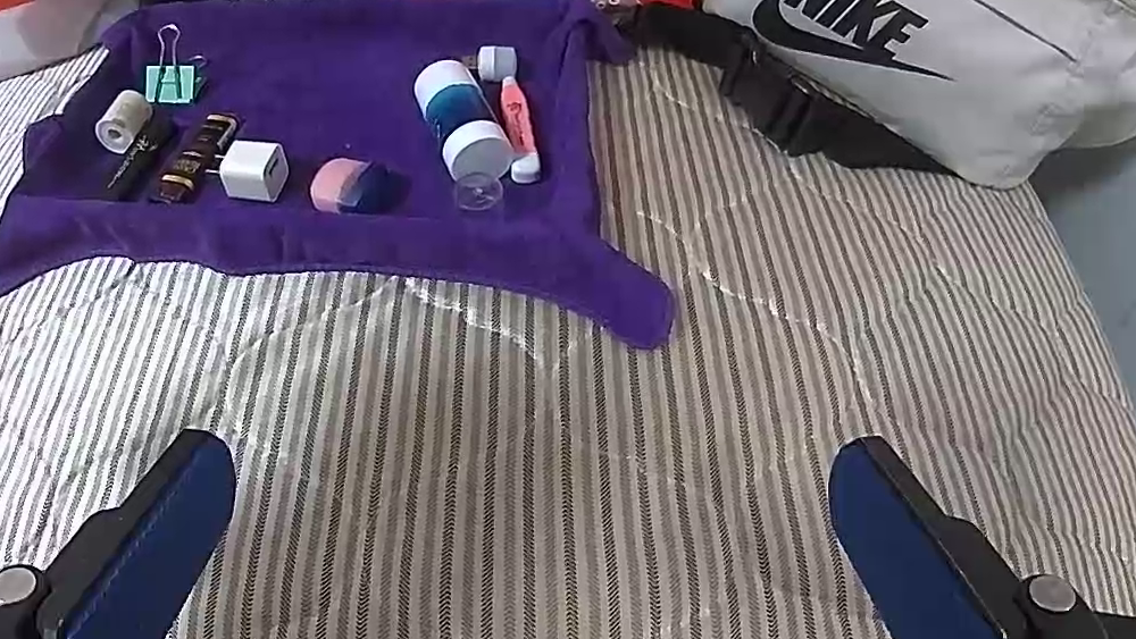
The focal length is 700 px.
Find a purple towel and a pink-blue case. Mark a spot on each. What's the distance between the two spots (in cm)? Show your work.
Purple towel: at (316, 240), depth ~ 32.5 cm
Pink-blue case: at (352, 187), depth ~ 35.3 cm
Offset in the image plane ~ 2.9 cm
Depth offset = 35.3 - 32.5 = 2.8 cm
Total distance = sqrt(offset in the image plane**2 + depth offset**2) = sqrt(2.9**2 + 2.8**2) = 4.0 cm
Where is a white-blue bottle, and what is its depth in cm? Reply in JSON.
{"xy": [460, 119], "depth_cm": 37.1}
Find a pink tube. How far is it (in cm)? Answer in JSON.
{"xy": [519, 123], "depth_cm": 40.0}
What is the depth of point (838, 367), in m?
0.316
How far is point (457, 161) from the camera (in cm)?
36.0
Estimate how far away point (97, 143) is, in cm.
39.0
